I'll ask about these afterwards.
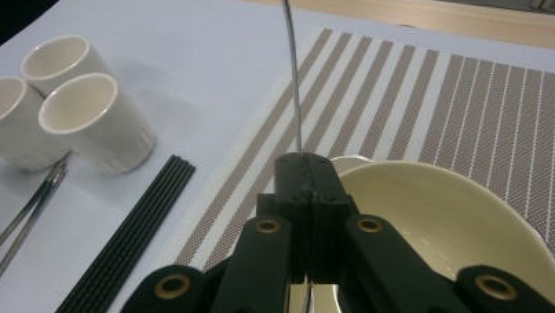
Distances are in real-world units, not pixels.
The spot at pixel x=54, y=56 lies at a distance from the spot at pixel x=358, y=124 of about 11.7 inches.
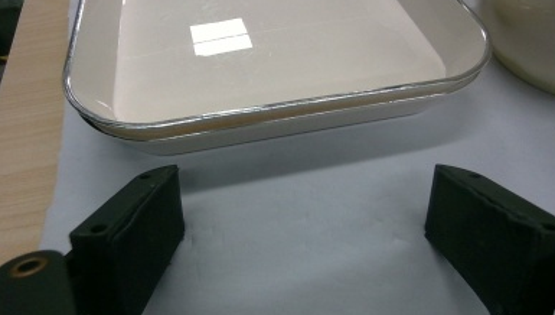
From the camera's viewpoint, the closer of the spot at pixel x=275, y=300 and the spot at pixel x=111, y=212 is the spot at pixel x=111, y=212.
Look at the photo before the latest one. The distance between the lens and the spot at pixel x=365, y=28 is 13.3 inches.
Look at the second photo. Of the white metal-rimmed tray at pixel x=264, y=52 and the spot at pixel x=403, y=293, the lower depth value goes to the spot at pixel x=403, y=293.
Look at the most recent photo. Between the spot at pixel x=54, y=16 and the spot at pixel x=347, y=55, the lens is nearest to the spot at pixel x=347, y=55.
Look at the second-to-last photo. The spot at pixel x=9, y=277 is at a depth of 9.1 inches.
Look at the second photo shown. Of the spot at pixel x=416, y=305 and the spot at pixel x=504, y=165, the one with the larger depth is the spot at pixel x=504, y=165.
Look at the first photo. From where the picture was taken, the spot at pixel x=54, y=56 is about 11.2 inches away.
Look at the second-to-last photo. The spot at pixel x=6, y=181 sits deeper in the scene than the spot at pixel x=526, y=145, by 1.8 inches.
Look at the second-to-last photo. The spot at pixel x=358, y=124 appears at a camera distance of 10.6 inches.
